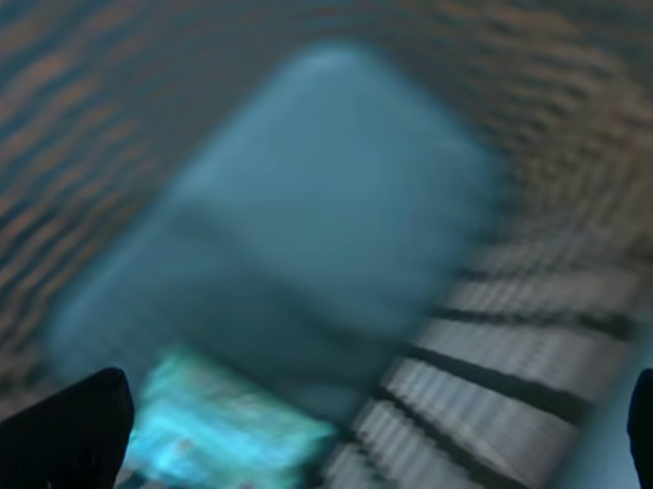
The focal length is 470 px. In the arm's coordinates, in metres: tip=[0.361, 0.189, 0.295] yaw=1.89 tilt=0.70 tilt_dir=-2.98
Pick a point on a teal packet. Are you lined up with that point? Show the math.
Teal packet: at (219, 436)
Where the gripper would land if it went straight down: (324, 355)
Offset right in the picture ≈ -0.073 m
Offset up in the picture ≈ -0.055 m
Picture right, in the arm's axes = (cos(yaw), sin(yaw)) = (cos(1.89), sin(1.89)) = (-0.314, 0.949)
Picture up, in the arm's axes = (-sin(yaw), cos(yaw)) = (-0.949, -0.314)
Move = offset right * picture right + offset up * picture up = -0.073 * (-0.314, 0.949) + (-0.055) * (-0.949, -0.314) = (0.075, -0.052) m
Goal = tip + move = (0.361, 0.189) + (0.075, -0.052) = (0.436, 0.137) m
Length of the move = sqrt(0.075^2 + (-0.052)^2) = 0.091 m
Lined up (within 0.02 m)? 0.091 >= 0.02, so no
